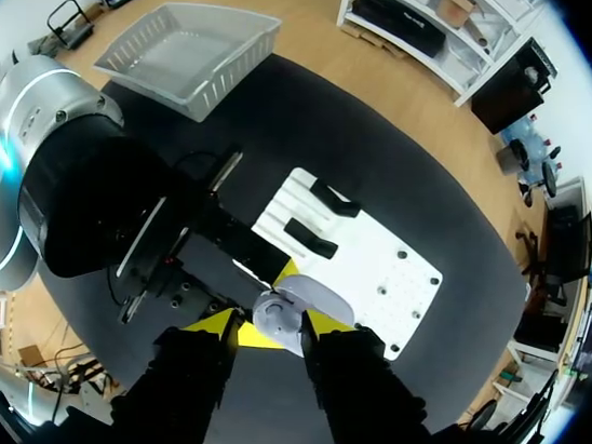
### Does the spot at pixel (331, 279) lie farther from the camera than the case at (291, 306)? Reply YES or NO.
YES

